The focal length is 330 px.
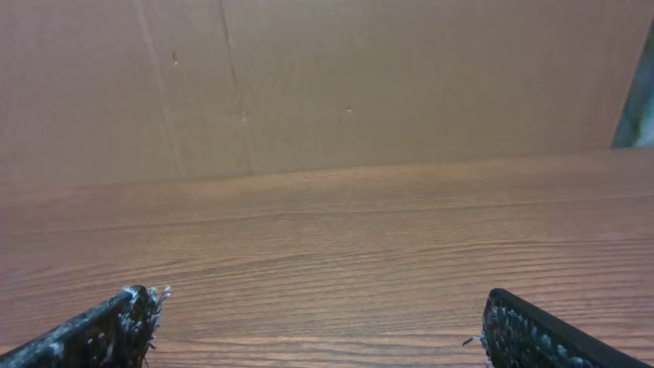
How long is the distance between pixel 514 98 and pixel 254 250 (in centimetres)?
50.2

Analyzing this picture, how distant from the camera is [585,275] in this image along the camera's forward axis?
332mm

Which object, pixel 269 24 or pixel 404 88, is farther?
pixel 404 88

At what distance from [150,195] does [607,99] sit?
828mm

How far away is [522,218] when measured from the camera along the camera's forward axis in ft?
1.413

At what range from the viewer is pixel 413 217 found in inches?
18.08

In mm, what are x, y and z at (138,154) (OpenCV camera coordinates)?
(-363, -54, 645)

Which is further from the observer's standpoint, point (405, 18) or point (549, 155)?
point (549, 155)

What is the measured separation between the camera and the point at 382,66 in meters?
0.558

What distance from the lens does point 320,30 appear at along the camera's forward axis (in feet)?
1.763

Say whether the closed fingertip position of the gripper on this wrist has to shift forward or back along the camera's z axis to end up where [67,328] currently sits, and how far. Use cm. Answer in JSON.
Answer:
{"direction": "back", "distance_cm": 2.9}

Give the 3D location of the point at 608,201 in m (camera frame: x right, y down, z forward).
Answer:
(0.385, 0.027, 0.445)

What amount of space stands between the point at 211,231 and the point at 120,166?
31.9 cm

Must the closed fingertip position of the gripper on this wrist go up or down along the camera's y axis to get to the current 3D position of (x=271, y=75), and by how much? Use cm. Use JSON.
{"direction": "up", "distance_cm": 22.0}

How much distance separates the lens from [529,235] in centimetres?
39.7

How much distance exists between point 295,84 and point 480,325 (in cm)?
45.3

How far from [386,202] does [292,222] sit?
0.472 ft

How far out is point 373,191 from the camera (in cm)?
53.9

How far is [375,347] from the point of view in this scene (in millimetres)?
285

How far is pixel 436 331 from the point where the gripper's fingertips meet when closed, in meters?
0.242

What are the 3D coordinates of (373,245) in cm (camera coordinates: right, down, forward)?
(6.1, 7.9, 41.1)

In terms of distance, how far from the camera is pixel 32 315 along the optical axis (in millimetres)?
360

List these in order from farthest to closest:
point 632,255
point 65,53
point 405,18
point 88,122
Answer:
point 88,122, point 65,53, point 405,18, point 632,255

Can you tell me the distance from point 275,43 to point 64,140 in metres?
0.458

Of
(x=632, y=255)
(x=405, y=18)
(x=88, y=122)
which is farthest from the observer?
(x=88, y=122)

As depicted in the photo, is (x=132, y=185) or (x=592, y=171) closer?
(x=592, y=171)

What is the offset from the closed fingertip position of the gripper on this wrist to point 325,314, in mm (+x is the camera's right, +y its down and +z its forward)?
(1, 94, 227)
